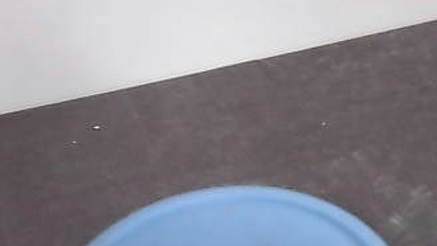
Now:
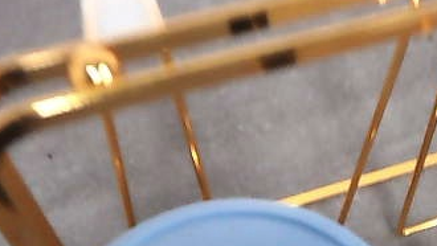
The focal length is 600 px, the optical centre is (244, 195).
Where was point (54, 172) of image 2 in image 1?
out of view
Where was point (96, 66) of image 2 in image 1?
moved
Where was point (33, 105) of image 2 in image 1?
moved
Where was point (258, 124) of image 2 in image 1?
out of view
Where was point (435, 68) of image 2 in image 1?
out of view
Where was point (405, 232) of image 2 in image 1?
out of view
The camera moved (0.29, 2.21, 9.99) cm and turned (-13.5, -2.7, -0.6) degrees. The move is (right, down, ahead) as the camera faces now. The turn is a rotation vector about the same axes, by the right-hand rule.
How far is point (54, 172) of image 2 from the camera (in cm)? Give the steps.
In image 1: out of view, so can't triangulate
Depth by eye: about 31.8 cm
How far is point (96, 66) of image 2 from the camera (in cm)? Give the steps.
In image 1: it moved, so can't triangulate
Depth by eye: about 12.0 cm
